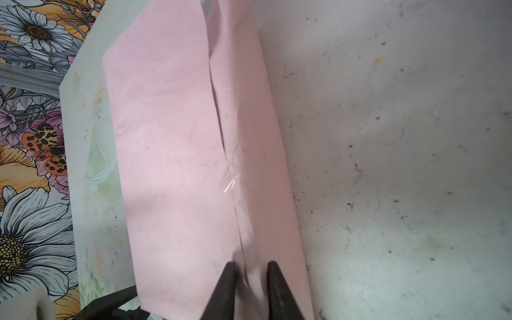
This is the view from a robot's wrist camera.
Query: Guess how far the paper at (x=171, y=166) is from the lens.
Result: 11.9 centimeters or so.
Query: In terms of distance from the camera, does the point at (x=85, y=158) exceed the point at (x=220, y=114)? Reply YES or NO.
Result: YES
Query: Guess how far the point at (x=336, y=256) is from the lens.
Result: I'd estimate 13.9 centimeters.
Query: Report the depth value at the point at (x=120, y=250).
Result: Estimated at 34.8 centimeters.
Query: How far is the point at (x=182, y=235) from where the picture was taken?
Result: The depth is 11.7 centimeters.
